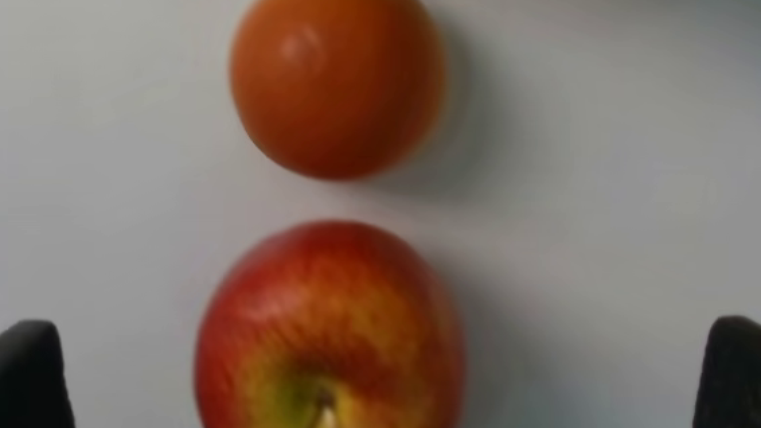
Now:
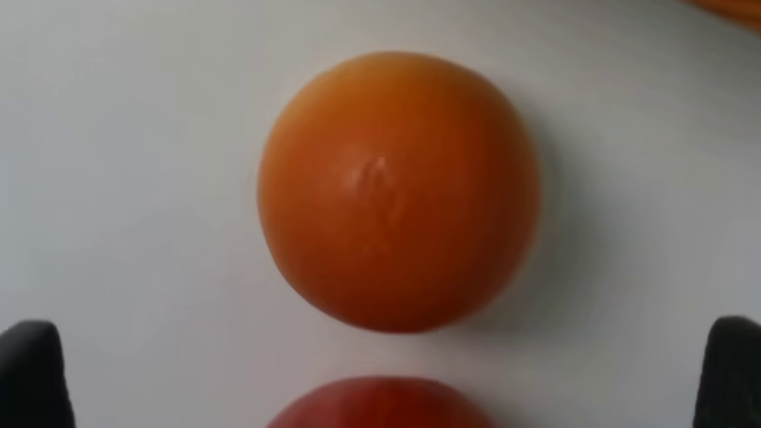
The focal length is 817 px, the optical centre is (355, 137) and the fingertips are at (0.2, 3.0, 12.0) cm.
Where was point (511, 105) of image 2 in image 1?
[425, 6]
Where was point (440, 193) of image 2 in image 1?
[357, 61]
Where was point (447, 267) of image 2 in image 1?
[364, 116]
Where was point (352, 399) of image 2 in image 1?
[296, 232]
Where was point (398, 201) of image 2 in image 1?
[326, 68]
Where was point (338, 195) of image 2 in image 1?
[283, 69]
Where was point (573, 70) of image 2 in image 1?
out of view
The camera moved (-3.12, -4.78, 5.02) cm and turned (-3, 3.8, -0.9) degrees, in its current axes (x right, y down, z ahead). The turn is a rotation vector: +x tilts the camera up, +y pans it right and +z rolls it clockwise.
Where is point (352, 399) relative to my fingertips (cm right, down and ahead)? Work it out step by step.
Match in image 1: (296, 232)
Lens distortion: small
Without the rotation = (296, 232) rotated by (3, -3.8, 0.9) degrees = (240, 188)
Parallax in y = 188 − 399 = -211 px
Pixels from centre = 188 − 137 = 51 px
Depth = (focal length × move down − pixels from centre × move ahead) / parallax = (817 × (-4.78) − 51 × 5.02) / (-211) = (-3905.26 − 256.02) / (-211) = -4161.28 / (-211) = 19.7 cm
Right of the camera = (x − centre x) × depth / focal length = (352 − 355) × 19.7 / 817 = -0.1 cm
Down from the camera = (y − centre y) × depth / focal length = (399 − 137) × 19.7 / 817 = 6.3 cm
Offset = (right, down, depth) − fingertips = (-0.1, 6.3, 19.7) − (0.2, 3.0, 12.0) = (-0.3, 3.3, 7.7) cm
Between the fingers? no
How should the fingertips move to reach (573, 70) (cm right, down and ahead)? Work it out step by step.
Match in image 1: out of view, so can't triangulate
Depth by eye ≈ 21.2 cm
Right of the camera = (x − centre x) × depth / focal length = (573 − 355) × 21.2 / 817 = 5.7 cm
Down from the camera = (y − centre y) × depth / focal length = (70 − 137) × 21.2 / 817 = -1.7 cm
Offset = (right, down, depth) − fingertips = (5.7, -1.7, 21.2) − (0.2, 3.0, 12.0) = (5.5, -4.7, 9.2) cm
Between the fingers? no
